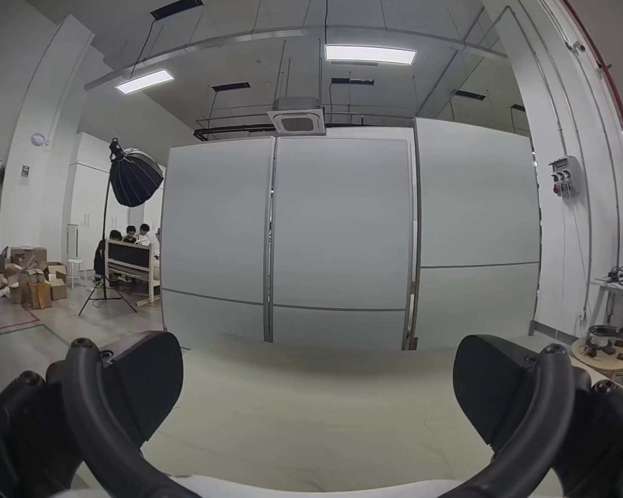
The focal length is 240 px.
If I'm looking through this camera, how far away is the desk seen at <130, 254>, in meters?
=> Approx. 3.159 m.
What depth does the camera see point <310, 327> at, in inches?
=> Approx. 66.2 in.
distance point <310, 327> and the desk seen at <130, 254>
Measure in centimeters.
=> Approx. 320.8 cm.
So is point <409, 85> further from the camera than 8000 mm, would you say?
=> No.
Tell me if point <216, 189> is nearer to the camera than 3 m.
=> Yes.
